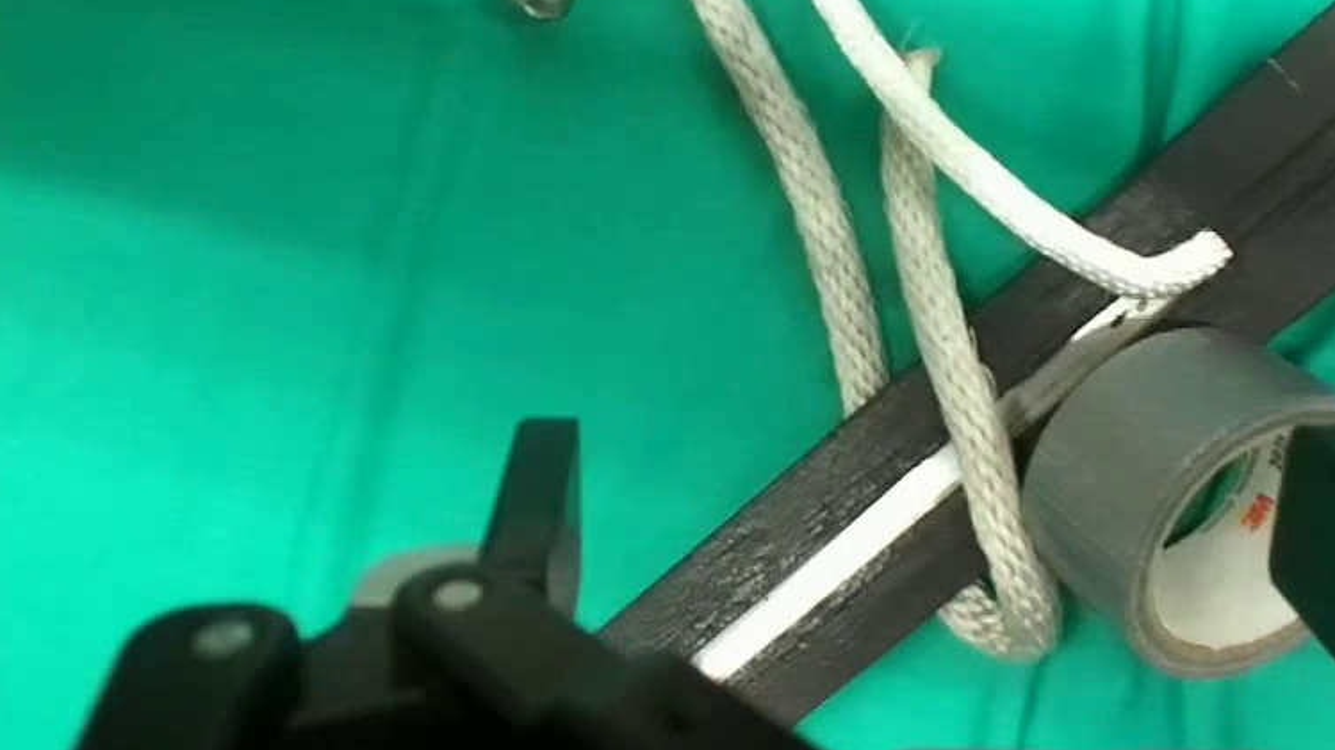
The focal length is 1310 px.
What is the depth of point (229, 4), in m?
0.51
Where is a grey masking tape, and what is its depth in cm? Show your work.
Pixel: (1161, 458)
Opposite edges: (1128, 640), (1253, 345)
Size in pixels = sqrt((1253 - 1128)^2 + (640 - 345)^2) = 320 px
Physical size ≈ 9.5 cm
Depth = focal length * physical size / size in pixels = 1310 * 9.5 / 320 = 38.9 cm
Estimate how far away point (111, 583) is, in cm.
51.3
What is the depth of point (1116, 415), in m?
0.38
